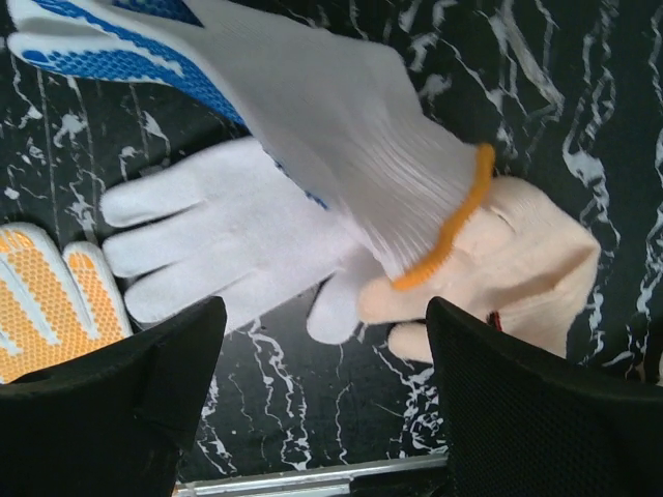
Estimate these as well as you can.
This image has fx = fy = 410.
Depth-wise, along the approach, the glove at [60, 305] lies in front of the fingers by 5.4 cm.
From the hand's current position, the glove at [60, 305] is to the left.
